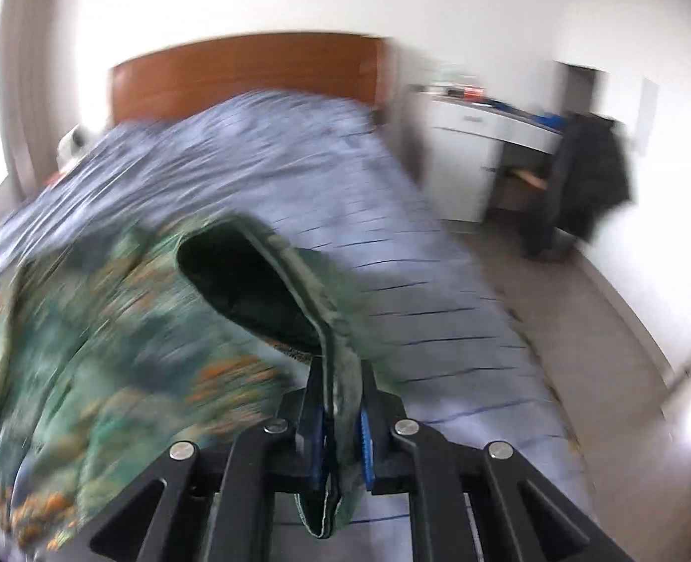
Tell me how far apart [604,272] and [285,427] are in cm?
216.5

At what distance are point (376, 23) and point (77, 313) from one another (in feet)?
6.612

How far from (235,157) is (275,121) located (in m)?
0.373

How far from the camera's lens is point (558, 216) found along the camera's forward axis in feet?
4.615

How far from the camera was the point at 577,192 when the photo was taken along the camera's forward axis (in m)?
1.312

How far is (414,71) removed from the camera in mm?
1579

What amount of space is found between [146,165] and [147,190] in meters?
0.352

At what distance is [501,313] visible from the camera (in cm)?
43.5

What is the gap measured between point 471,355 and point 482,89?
2.091m

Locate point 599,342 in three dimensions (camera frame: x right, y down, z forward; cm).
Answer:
(130.5, 30.7, 114.2)

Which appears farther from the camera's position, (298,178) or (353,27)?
(353,27)

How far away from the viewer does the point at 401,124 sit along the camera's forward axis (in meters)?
1.808

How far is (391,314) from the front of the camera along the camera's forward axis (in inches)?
15.09

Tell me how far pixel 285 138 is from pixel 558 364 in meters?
1.526

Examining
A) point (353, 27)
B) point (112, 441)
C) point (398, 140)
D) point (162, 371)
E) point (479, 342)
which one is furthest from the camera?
point (398, 140)

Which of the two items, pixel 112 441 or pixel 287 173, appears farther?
pixel 287 173

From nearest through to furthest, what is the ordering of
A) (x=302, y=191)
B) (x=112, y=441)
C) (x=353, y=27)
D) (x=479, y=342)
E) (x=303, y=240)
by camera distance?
(x=112, y=441) < (x=479, y=342) < (x=303, y=240) < (x=302, y=191) < (x=353, y=27)

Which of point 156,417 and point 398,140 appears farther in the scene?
point 398,140

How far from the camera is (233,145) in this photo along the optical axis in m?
1.175

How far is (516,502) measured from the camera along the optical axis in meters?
0.047

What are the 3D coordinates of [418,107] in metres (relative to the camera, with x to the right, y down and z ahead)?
(0.433, -1.027, 1.567)

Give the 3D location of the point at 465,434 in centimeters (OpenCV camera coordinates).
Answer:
(11.5, 14.6, 25.0)

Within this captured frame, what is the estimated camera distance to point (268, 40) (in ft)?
4.265
